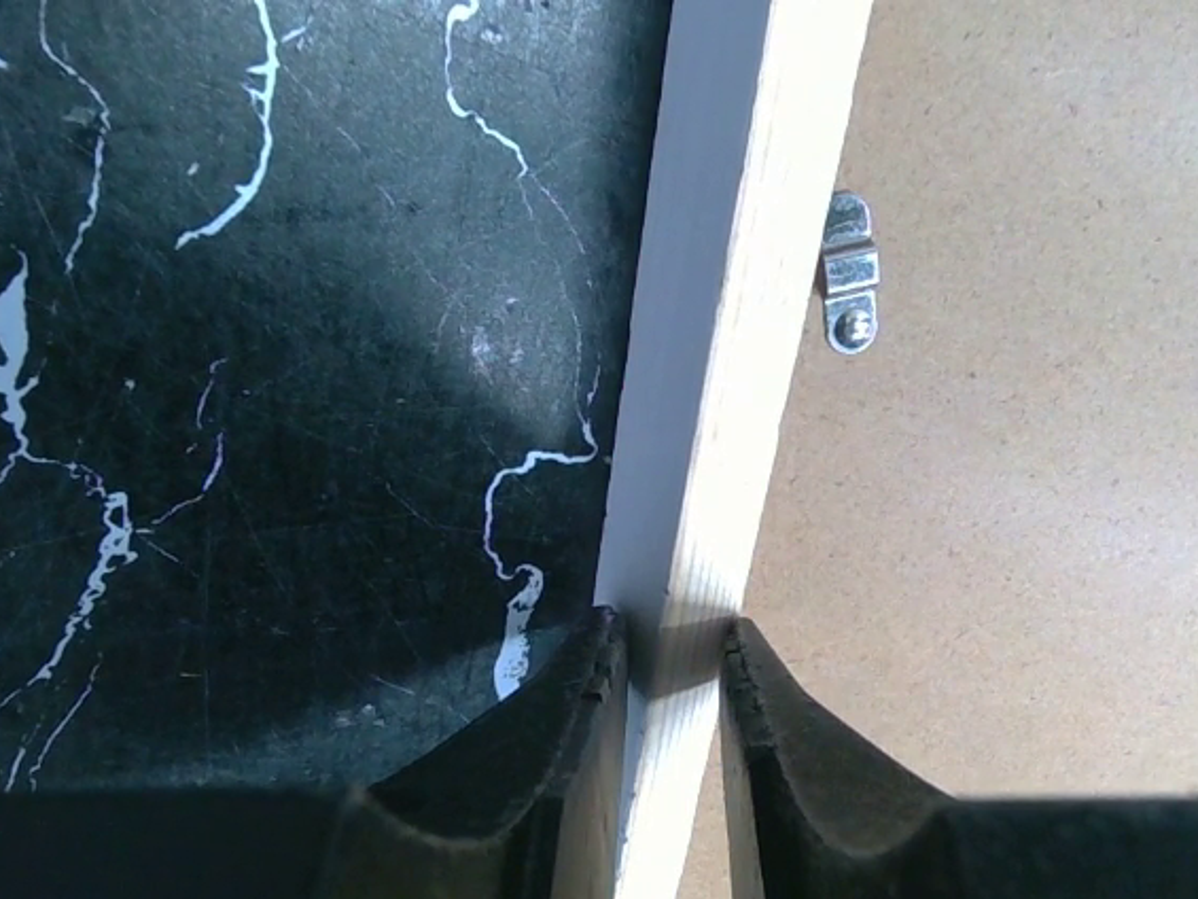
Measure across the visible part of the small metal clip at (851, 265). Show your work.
Actual span ≈ 2.4 cm
Opposite edges: (851, 194), (851, 353)
Span in the image = 353 - 194 = 159 px
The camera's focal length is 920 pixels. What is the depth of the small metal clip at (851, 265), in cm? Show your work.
Depth = focal length * actual span / span in the image = 920 * 2.4 / 159 = 13.9 cm
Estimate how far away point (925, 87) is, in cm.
12.9
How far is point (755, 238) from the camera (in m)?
0.116
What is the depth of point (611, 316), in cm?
13.1
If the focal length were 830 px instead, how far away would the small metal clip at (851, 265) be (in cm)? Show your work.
Depth = focal length * actual span / span in the image = 830 * 2.4 / 159 = 12.5 cm
